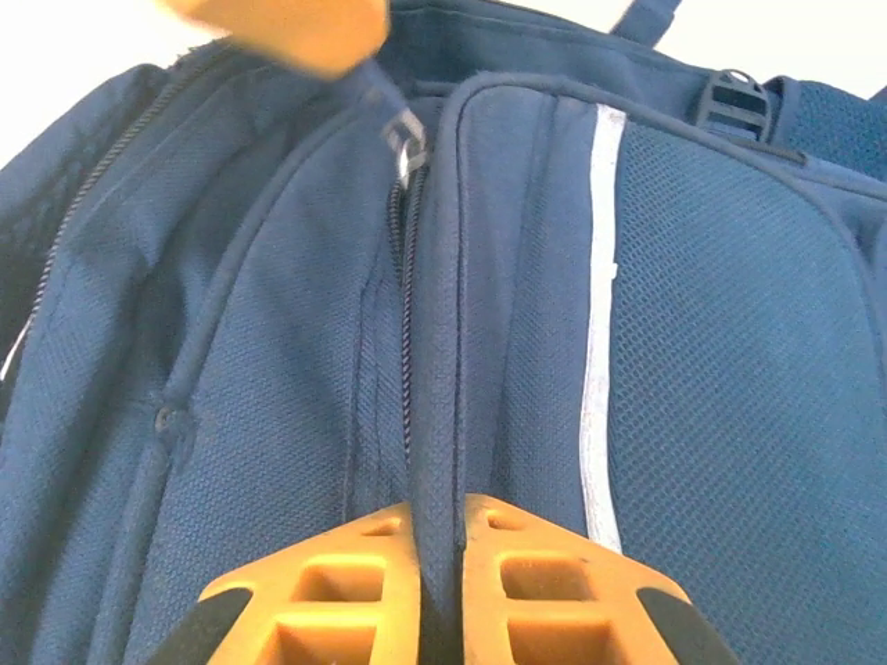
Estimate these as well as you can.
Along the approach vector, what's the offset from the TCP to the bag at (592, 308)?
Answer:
About 5.8 cm, forward only.
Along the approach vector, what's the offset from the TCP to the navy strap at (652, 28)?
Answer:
About 25.4 cm, forward only.
